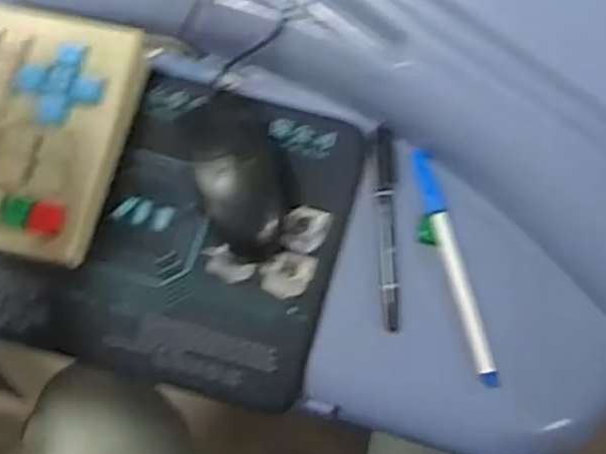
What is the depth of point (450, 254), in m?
0.462
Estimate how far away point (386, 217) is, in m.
0.470
